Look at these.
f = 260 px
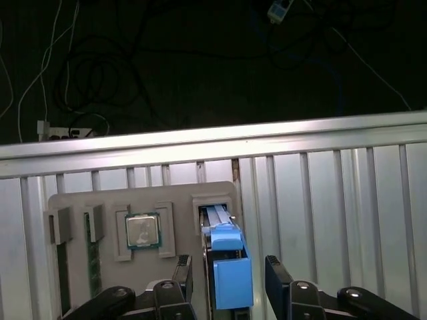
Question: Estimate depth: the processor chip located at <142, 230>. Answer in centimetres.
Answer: 27.9

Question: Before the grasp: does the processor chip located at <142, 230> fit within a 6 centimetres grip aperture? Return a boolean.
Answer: true

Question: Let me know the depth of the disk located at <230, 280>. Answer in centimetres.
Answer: 14.2

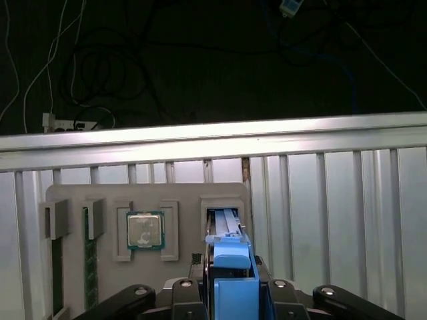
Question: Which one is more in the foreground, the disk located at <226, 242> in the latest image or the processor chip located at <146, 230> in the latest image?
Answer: disk

